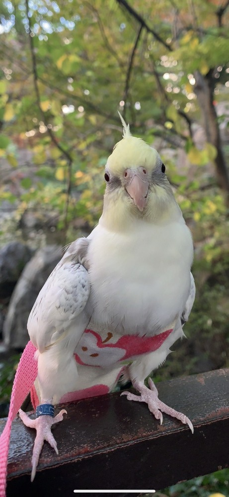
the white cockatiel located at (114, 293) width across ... 0.08 meters
